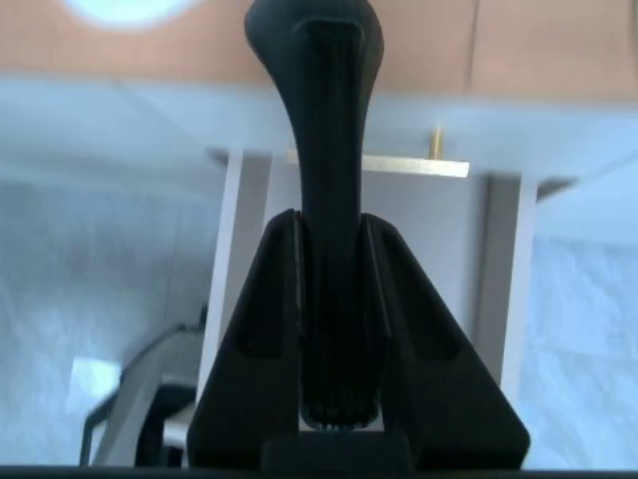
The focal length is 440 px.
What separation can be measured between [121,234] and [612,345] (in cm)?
120.8

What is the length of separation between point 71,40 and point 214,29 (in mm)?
103

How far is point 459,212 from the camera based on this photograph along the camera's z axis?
0.662m

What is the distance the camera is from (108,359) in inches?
44.85

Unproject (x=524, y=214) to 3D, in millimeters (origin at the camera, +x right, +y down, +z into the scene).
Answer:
(239, -29, 519)

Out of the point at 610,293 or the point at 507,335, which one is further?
the point at 610,293

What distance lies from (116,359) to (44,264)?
338mm

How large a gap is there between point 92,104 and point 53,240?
99.9 centimetres

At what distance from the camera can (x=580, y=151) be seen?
1.157 feet

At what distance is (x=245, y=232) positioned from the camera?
0.575 m

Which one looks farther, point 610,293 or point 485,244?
point 610,293

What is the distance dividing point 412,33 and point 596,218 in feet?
1.885

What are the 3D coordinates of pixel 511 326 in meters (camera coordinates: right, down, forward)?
(0.221, 0.101, 0.513)

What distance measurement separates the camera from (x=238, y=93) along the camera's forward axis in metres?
0.293

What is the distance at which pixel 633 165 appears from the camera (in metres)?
0.382

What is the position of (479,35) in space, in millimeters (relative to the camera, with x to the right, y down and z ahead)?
(96, -123, 265)

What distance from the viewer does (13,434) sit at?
1.166 m

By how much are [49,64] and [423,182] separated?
506mm

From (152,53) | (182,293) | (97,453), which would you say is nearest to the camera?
(152,53)

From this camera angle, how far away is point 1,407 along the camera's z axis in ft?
3.837

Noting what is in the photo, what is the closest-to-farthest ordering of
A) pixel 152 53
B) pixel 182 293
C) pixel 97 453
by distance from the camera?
pixel 152 53
pixel 97 453
pixel 182 293

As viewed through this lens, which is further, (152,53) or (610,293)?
(610,293)

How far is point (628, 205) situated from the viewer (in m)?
0.565
